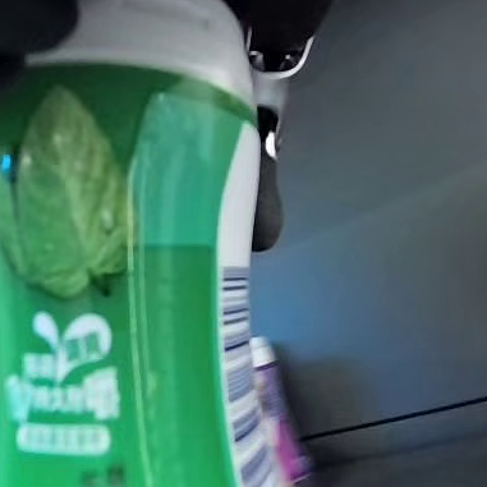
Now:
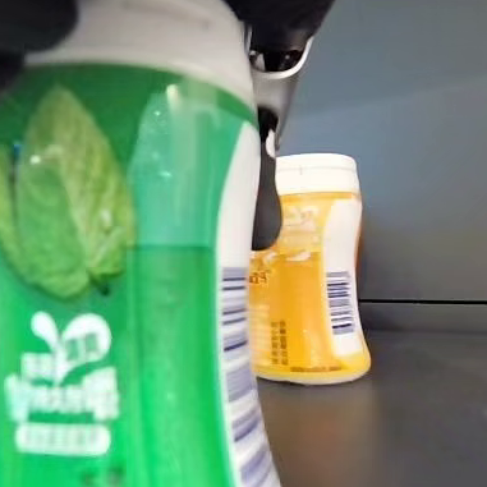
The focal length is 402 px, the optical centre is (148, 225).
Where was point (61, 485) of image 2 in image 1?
moved
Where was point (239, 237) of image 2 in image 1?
on the gripper
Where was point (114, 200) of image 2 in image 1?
moved
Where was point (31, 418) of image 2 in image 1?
moved
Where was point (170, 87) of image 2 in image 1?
moved
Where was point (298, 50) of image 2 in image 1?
on the gripper
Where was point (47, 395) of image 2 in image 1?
moved
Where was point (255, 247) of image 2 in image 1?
on the gripper
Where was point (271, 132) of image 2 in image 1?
on the gripper
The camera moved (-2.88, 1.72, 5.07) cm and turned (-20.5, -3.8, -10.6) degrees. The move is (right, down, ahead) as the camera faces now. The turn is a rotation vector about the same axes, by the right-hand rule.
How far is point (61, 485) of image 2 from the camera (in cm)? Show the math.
Match in image 1: it moved, so can't triangulate
Depth by eye ≈ 4.9 cm
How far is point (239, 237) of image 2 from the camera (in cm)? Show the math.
Match in image 1: it moves with the camera, so can't triangulate
Depth by eye ≈ 6.1 cm
